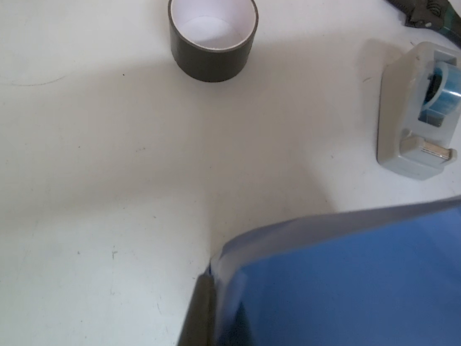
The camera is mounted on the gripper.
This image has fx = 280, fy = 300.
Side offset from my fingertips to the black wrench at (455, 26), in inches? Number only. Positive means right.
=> +11.3
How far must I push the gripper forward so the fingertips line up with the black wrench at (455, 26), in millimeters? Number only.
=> 285
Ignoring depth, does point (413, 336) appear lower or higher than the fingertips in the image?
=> Lower.
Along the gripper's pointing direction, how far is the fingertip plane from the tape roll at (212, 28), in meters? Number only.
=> 0.263
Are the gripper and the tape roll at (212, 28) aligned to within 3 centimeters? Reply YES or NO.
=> NO.
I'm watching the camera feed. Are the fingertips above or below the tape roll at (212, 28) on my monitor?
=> Below.
